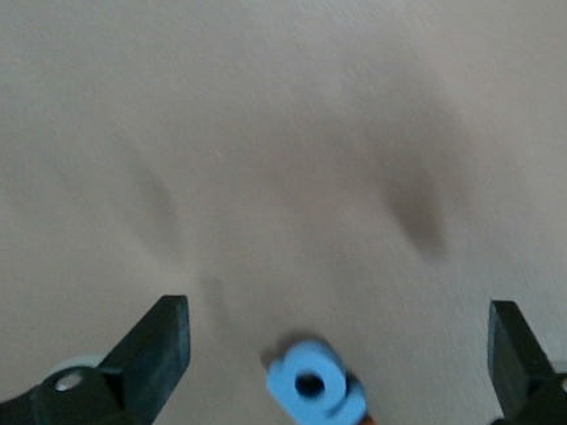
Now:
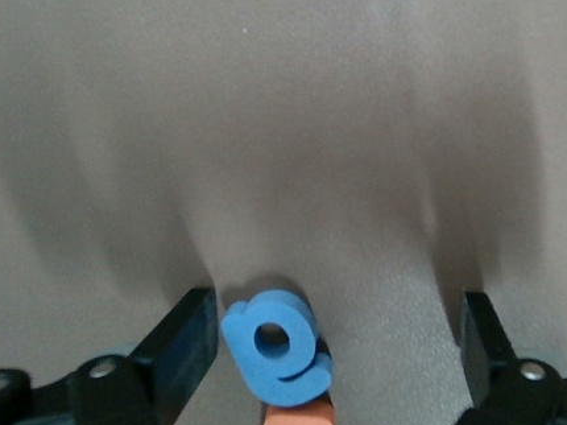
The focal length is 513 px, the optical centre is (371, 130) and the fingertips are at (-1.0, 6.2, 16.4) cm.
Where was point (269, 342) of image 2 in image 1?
[308, 389]
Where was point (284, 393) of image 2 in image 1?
out of view
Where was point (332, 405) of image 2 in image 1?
[374, 422]
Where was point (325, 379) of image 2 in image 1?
[360, 404]
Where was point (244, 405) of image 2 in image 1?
out of view
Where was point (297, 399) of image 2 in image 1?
out of view
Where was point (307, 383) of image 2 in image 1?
[347, 411]
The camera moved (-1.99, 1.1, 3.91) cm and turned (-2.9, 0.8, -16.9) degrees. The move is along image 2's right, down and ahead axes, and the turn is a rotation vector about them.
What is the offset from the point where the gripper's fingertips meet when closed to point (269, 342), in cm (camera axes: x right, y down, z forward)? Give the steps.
In image 1: (308, 389)
Lens distortion: small
Without the rotation = (308, 389) rotated by (2.9, -0.8, 16.9) degrees = (235, 329)
Parallax in x = 235 - 269 = -34 px
Pixels from centre = 235 - 371 = -136 px
Depth = (focal length × move right - pixels from centre × move ahead) / parallax = (513 × (-1.99) - (-136) × 3.91) / (-34) = (-1020.87 - (-531.76)) / (-34) = -489.11 / (-34) = 14.4 cm
Right of the camera = (x - centre x) × depth / focal length = (269 - 371) × 14.4 / 513 = -2.9 cm
Down from the camera = (y - centre y) × depth / focal length = (342 - 130) × 14.4 / 513 = 6.0 cm
From the fingertips = (right, down, depth) - fingertips = (-2.9, 6.0, 14.4) - (-1.0, 6.2, 16.4) = (-1.9, -0.2, -2.0) cm
Between the fingers? yes
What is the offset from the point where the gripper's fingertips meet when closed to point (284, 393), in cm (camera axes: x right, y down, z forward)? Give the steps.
In image 1: out of view, so can't triangulate
Estimated depth ≈ 14.6 cm
Right of the camera = (x - centre x) × depth / focal length = (284 - 371) × 14.6 / 513 = -2.5 cm
Down from the camera = (y - centre y) × depth / focal length = (393 - 130) × 14.6 / 513 = 7.5 cm
From the fingertips = (right, down, depth) - fingertips = (-2.5, 7.5, 14.6) - (-1.0, 6.2, 16.4) = (-1.5, 1.3, -1.8) cm
Between the fingers? maybe
